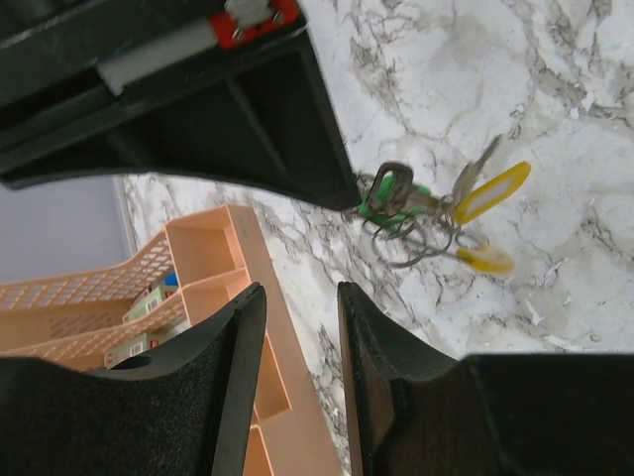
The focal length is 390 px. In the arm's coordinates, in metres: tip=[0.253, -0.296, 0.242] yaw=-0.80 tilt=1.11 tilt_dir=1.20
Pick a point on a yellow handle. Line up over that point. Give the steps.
Yellow handle: pixel (489, 260)
Going straight down, the gripper lands at: (482, 281)
Error right in the picture ≈ 0.008 m
Error up in the picture ≈ 0.018 m
Picture right, in the arm's axes = (cos(yaw), sin(yaw)) = (cos(-0.80), sin(-0.80)) = (0.697, -0.717)
Picture up, in the arm's axes = (-sin(yaw), cos(yaw)) = (0.717, 0.697)
Move = error right × picture right + error up × picture up = 0.008 × (0.697, -0.717) + 0.018 × (0.717, 0.697) = (0.018, 0.007) m
Goal = tip + move = (0.253, -0.296) + (0.018, 0.007) = (0.271, -0.289) m
Distance to move = √(0.018² + 0.007²) = 0.019 m
Lined up to begin with (within 0.02 m)? 0.019 < 0.02, so yes
